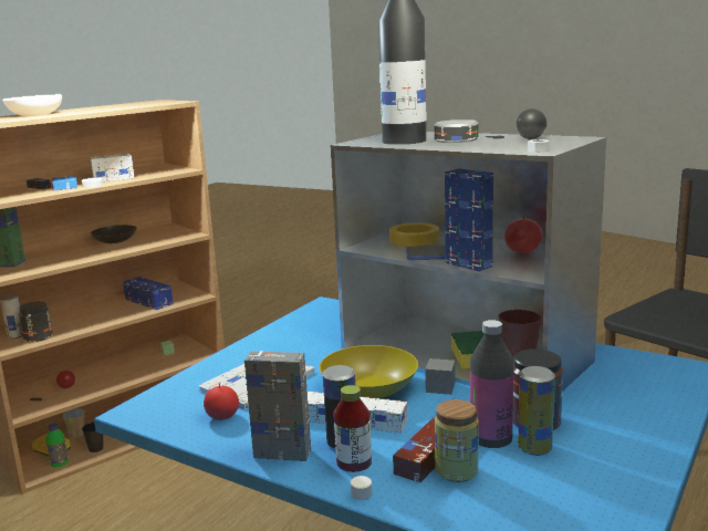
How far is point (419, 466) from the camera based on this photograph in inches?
44.01

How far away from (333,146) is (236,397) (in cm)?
53.3

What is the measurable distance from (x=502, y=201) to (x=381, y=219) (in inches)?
10.61

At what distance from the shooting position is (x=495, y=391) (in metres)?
1.19

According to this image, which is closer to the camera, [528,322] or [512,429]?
[512,429]

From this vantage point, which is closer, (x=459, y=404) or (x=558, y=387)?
(x=459, y=404)

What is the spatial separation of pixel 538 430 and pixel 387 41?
29.57 inches

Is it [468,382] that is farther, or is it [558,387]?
[468,382]

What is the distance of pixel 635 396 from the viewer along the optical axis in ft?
4.49

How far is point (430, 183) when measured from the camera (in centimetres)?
164.3

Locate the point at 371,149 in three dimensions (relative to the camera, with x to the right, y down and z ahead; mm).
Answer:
(33, -224, 1431)

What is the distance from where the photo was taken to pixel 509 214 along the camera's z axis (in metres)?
1.55

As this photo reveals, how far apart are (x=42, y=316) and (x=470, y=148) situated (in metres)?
1.51

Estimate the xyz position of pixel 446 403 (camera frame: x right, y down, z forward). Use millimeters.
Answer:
(141, 210, 1136)

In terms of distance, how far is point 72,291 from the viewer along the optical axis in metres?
2.52

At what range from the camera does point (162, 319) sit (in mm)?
2770

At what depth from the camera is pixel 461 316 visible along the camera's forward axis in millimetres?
1685
